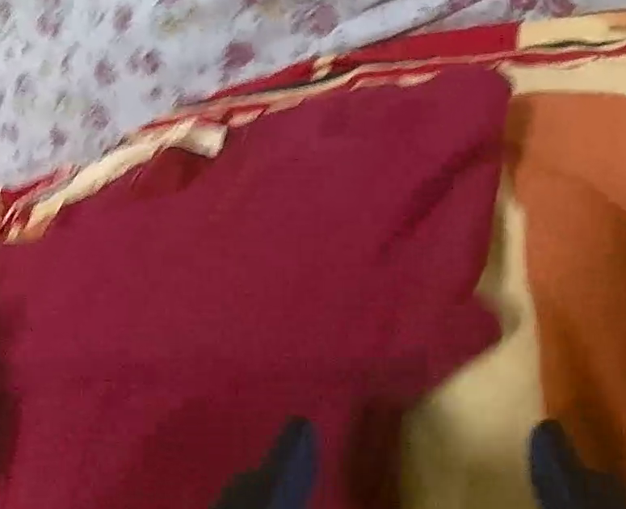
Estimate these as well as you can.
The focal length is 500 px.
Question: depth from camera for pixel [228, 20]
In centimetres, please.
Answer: 36.7

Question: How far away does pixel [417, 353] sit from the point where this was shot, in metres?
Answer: 0.146

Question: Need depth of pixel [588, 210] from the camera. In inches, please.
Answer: 6.5

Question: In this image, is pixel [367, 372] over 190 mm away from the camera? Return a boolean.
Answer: False

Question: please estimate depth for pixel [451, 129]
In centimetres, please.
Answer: 18.6

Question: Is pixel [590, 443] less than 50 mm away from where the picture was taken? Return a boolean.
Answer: False

